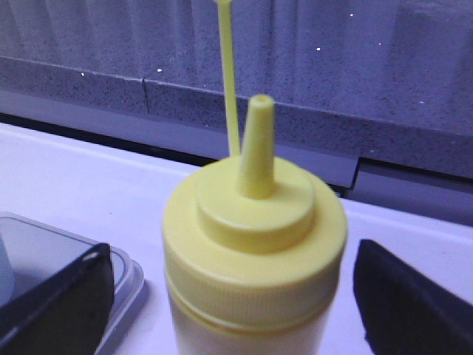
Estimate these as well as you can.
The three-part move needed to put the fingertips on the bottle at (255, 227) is 0.003 m to the right, 0.022 m up and 0.013 m back.
